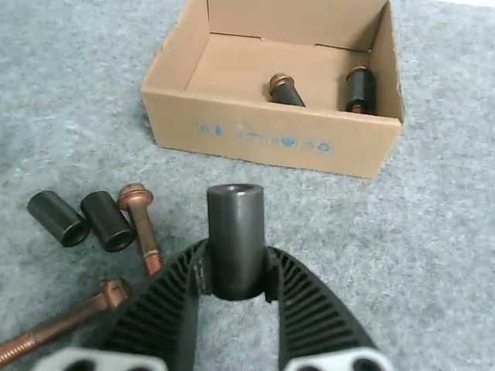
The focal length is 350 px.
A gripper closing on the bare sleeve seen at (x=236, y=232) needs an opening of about 0.02 metres.
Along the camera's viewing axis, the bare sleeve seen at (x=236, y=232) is 0.11 metres out.
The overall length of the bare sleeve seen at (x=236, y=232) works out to 0.04 metres.
